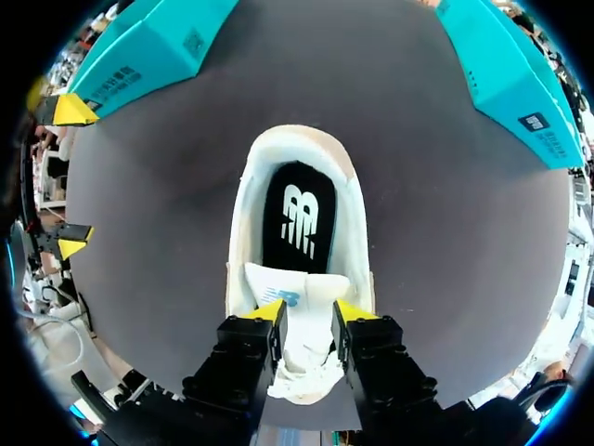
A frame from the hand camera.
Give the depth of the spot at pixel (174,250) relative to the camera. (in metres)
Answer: 0.208 metres
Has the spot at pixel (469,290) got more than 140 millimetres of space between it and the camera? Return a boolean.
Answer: true
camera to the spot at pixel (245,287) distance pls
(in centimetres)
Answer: 11.5 centimetres
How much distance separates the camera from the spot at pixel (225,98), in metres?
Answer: 0.184 metres
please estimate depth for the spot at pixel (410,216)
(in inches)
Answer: 7.7 inches
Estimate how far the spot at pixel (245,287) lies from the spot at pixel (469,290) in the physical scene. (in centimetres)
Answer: 29.2 centimetres
